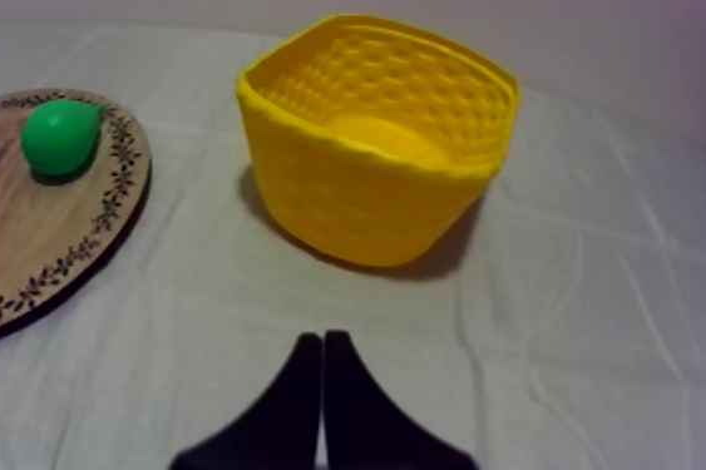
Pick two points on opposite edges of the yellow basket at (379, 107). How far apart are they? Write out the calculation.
Real size ≈ 16.0 cm
Edge pixels: (239, 97), (490, 180)
Size in the image = √((490 - 239)² + (180 - 97)²) = 264 px
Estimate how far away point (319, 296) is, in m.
0.322
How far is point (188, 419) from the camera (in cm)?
24.6
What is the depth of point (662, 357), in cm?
32.9
